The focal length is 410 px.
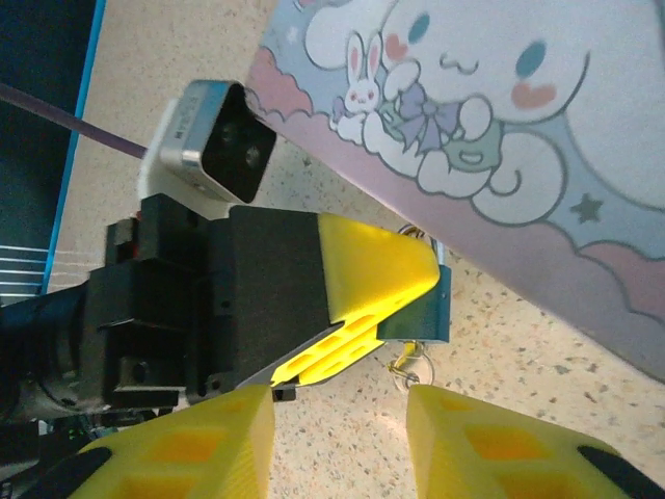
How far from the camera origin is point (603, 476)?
0.06m

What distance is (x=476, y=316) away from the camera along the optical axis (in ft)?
0.55

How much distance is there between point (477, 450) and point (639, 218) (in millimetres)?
52

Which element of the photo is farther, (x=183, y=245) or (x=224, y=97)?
(x=224, y=97)

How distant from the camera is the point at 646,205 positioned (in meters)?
0.07

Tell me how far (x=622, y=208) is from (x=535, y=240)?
0.055 feet

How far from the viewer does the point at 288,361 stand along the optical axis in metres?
0.12

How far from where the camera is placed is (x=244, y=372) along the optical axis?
11.8 cm

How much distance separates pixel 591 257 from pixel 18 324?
197 millimetres

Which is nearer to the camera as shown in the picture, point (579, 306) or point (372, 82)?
point (579, 306)

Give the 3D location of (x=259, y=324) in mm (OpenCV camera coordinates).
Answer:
(-22, 21, 121)

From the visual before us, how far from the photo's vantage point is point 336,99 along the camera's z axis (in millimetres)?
129

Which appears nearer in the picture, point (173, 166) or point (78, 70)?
point (173, 166)

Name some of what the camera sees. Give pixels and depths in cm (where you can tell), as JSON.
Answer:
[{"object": "thin metal key", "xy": [408, 349]}, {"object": "cartoon-print tin", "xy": [488, 114], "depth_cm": 9.6}, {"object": "small dark teal padlock", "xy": [424, 308], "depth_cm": 12.7}]

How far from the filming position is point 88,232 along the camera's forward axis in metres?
0.49

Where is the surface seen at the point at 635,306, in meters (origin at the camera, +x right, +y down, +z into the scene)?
(0.056, 0.010, 0.075)

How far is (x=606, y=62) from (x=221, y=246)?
11.6 centimetres

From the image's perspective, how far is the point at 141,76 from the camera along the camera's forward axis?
1.397ft
